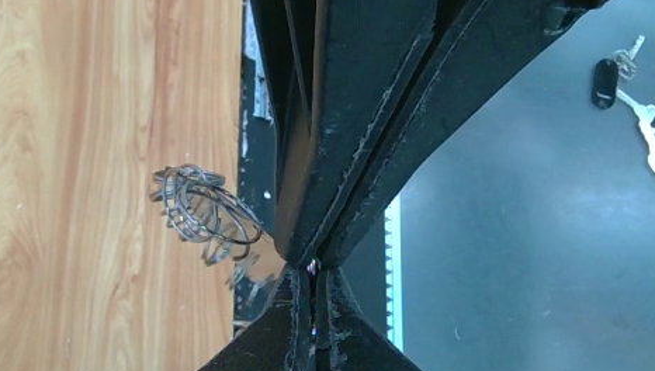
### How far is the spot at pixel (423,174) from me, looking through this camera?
20.2 in.

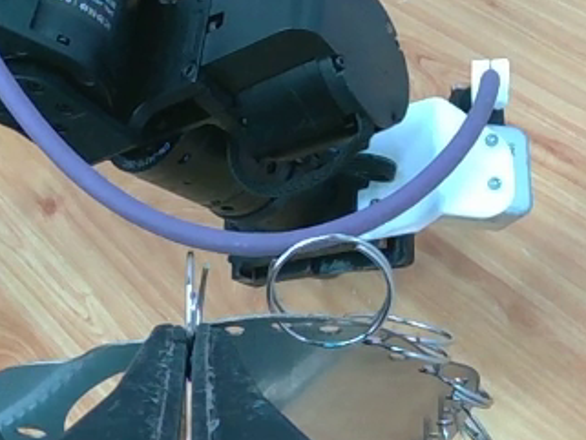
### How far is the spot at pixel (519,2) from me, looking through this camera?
23.1 in.

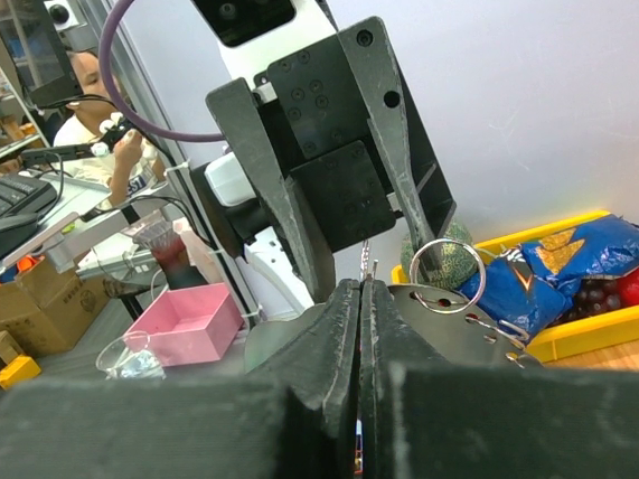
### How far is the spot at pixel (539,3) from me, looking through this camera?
24.5 in.

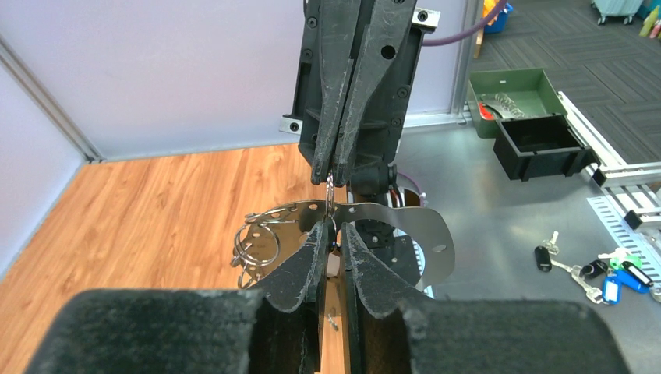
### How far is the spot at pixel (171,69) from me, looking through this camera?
30.8 in.

